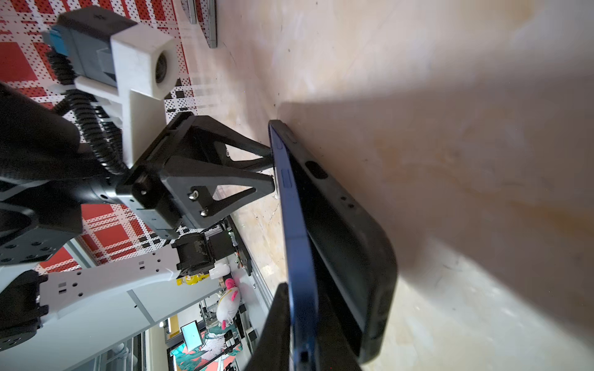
Prompt: Tell me the gap between the fingertips and the blue-edged phone near column 304, row 309. I need it in centimetres. Reply in plain English.
Response: 3.6 cm in a straight line.

